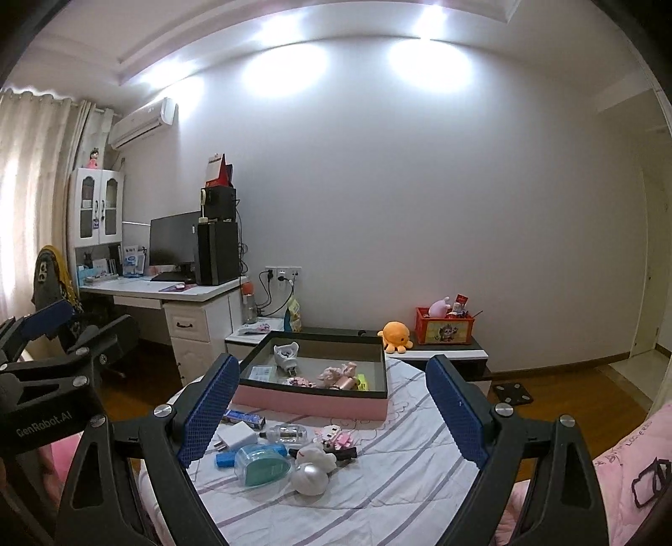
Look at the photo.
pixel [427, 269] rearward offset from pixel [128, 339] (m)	1.4
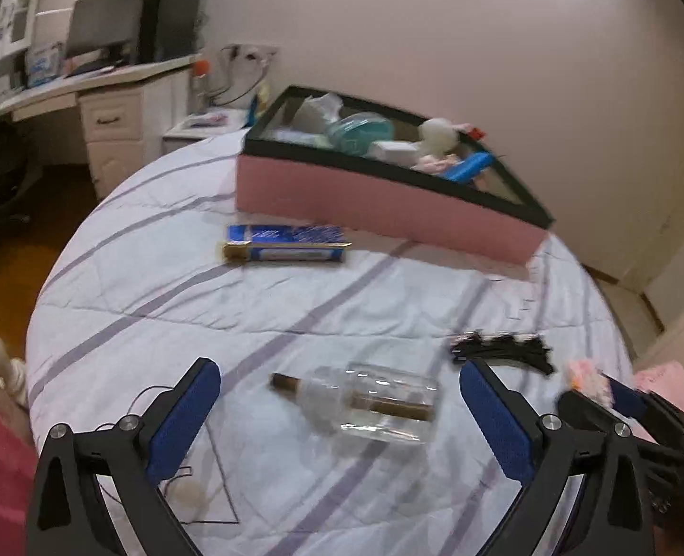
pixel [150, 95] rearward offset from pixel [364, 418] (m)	0.6
